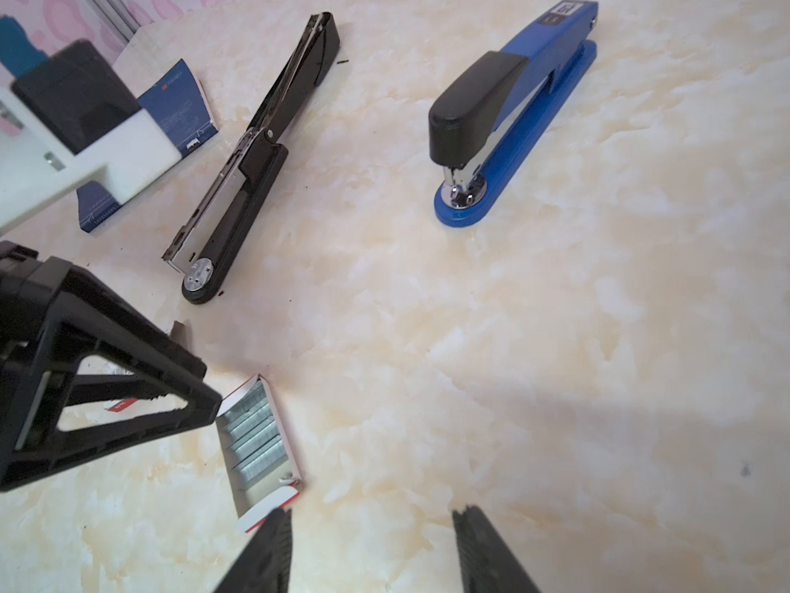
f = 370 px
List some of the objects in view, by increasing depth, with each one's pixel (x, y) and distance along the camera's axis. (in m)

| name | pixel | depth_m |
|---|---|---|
| box of staples | [261, 468] | 0.220 |
| black long stapler | [204, 249] | 0.305 |

